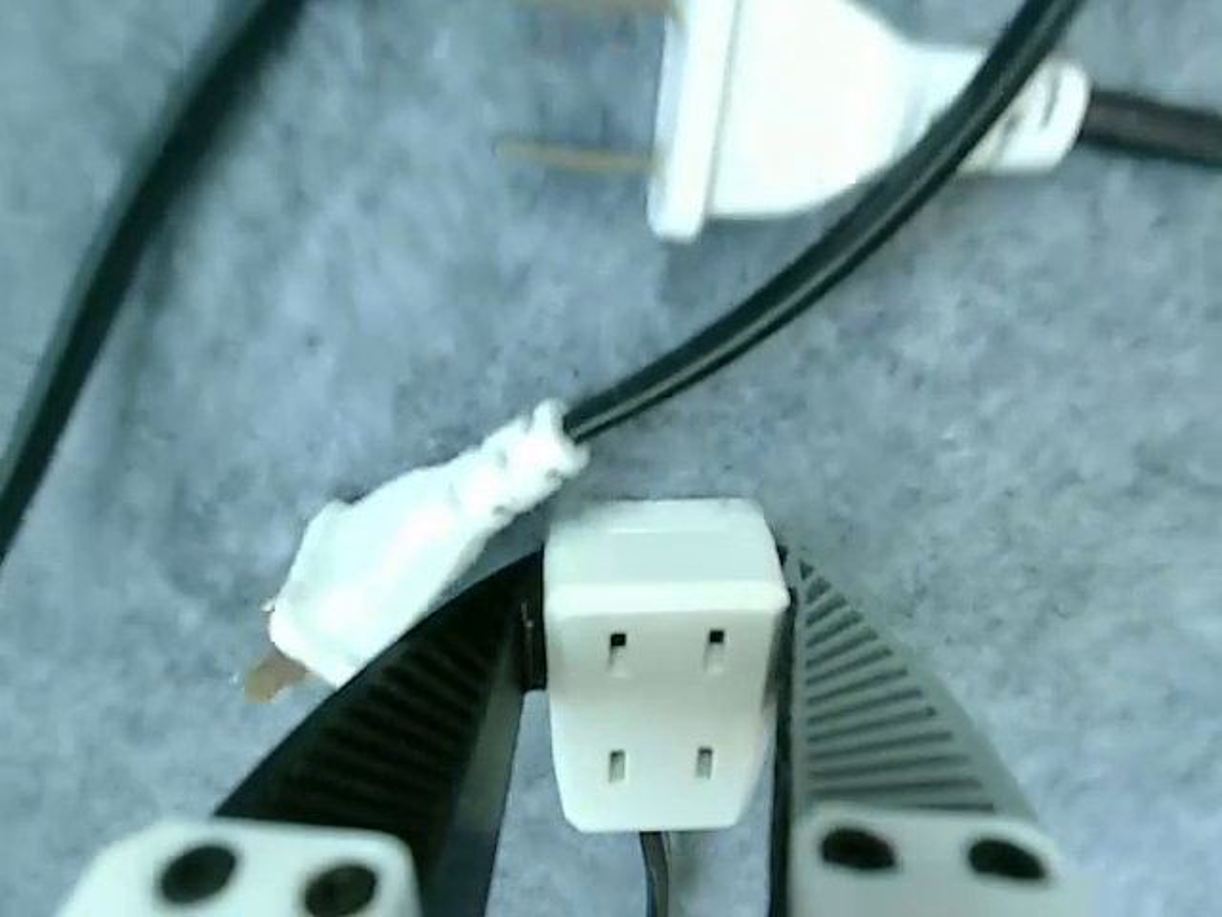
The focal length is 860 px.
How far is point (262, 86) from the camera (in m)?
0.091
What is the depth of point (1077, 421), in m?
0.115
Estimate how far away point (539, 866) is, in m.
0.171
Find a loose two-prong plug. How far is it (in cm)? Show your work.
Position in the image: (401, 562)
Endpoints: (358, 501), (442, 592)
Span in pixels = √((442 − 358)² + (592 − 501)²) = 124 px
Actual span ≈ 1.7 cm
Depth = focal length × actual span ÷ span in pixels = 860 × 1.7 ÷ 124 = 11.8 cm
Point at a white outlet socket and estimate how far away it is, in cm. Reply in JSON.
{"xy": [667, 658], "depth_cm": 11.2}
